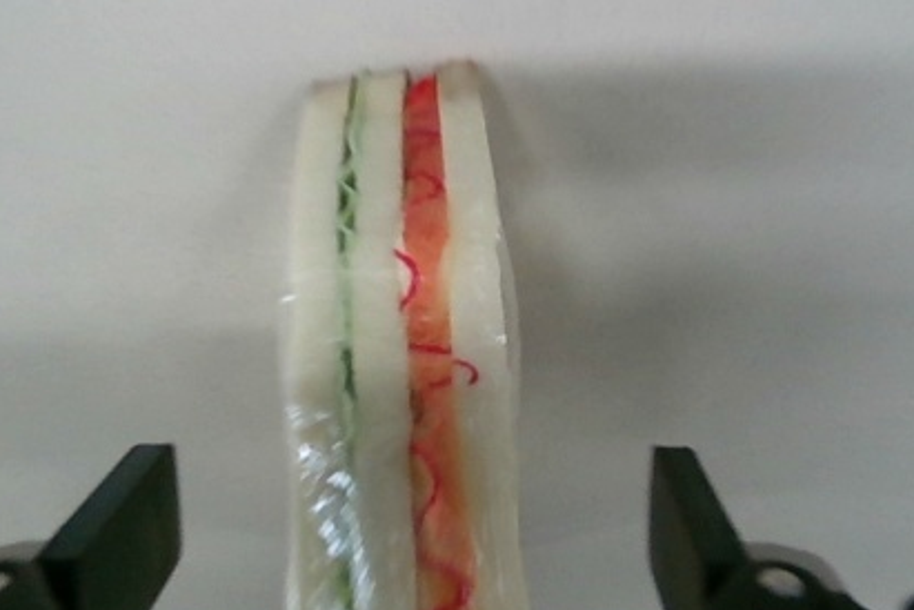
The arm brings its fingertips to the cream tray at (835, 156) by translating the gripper 11 cm right, 5 cm up and 9 cm forward.
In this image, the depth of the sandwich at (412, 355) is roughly 18 cm.
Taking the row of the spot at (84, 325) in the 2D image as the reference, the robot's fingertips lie below it.
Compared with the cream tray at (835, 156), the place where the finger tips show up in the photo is lower.
